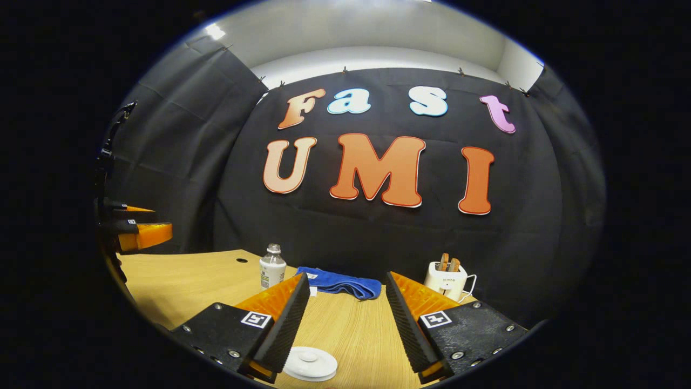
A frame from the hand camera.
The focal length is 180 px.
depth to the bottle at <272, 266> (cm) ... 29.9
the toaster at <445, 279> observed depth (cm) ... 35.4
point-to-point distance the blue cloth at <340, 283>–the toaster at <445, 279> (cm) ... 34.5
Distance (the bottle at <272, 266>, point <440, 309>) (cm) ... 31.9
